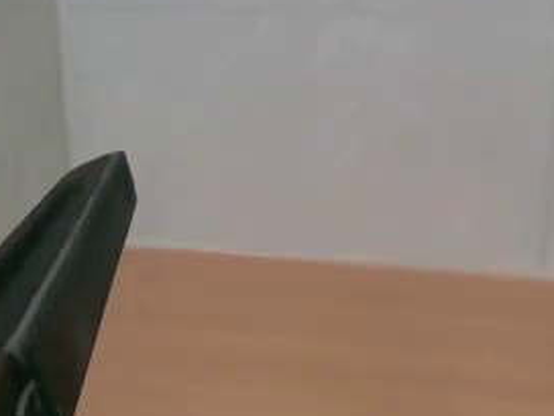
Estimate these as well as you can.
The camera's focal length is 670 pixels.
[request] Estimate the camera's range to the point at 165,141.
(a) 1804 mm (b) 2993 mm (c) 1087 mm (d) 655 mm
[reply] (c) 1087 mm
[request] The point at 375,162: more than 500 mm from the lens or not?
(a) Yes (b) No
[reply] (a) Yes
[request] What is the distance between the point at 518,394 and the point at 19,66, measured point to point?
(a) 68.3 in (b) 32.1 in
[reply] (b) 32.1 in
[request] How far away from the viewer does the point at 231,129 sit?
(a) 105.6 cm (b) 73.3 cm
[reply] (a) 105.6 cm
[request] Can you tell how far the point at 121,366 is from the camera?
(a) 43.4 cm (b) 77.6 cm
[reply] (b) 77.6 cm
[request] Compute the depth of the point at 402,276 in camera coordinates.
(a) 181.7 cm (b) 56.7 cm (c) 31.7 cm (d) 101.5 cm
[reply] (d) 101.5 cm
